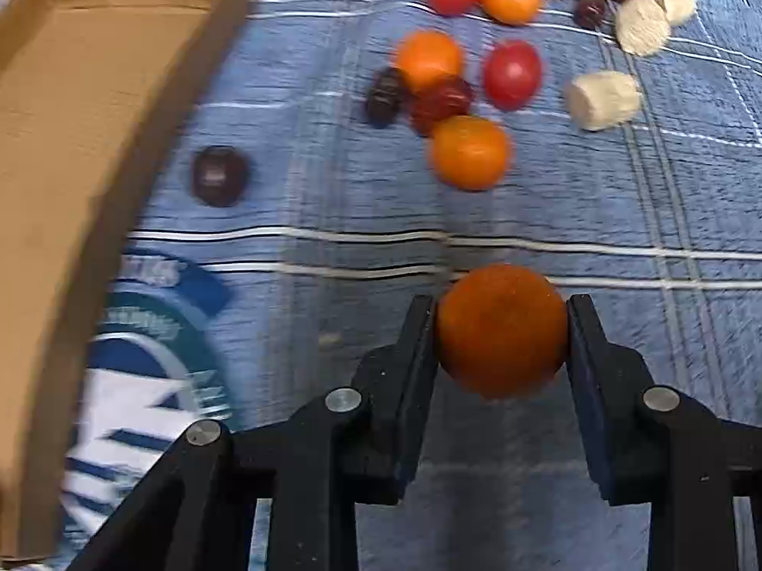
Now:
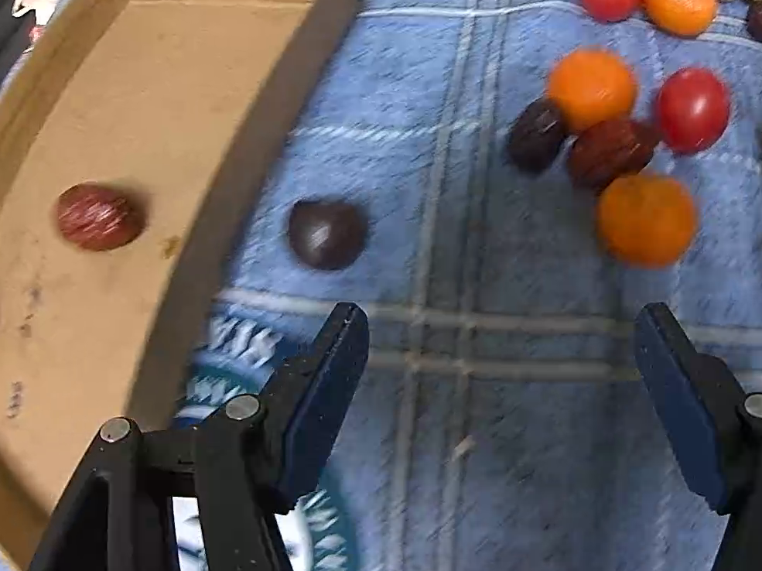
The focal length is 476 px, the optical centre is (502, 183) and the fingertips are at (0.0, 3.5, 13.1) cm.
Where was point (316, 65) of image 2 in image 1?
[211, 57]
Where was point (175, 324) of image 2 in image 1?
[93, 265]
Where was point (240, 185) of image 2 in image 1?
[148, 151]
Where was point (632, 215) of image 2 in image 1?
[455, 153]
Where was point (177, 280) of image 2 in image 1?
[95, 231]
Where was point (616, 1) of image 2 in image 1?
out of view
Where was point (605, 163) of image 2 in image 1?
[436, 116]
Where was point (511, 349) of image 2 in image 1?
[366, 256]
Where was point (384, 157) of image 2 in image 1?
[266, 122]
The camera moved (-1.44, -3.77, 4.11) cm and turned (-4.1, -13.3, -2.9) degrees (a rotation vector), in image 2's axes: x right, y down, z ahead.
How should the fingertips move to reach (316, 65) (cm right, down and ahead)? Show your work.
In image 1: (211, 57)
Lens distortion: too large to triangulate
Estimated depth ~ 18.3 cm
Right of the camera ~ -7.7 cm
Down from the camera ~ -4.9 cm
Offset = (right, down, depth) - fingertips = (-7.7, -4.9, 18.3) - (0.0, 3.5, 13.1) = (-7.7, -8.4, 5.2) cm
Between the fingers? no
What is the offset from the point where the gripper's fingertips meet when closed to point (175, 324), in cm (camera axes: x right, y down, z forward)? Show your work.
In image 1: (93, 265)
Lens distortion: too large to triangulate
Estimated depth ~ 12.0 cm
Right of the camera ~ -10.4 cm
Down from the camera ~ 4.5 cm
Offset = (right, down, depth) - fingertips = (-10.4, 4.5, 12.0) - (0.0, 3.5, 13.1) = (-10.4, 1.0, -1.1) cm
Between the fingers? no
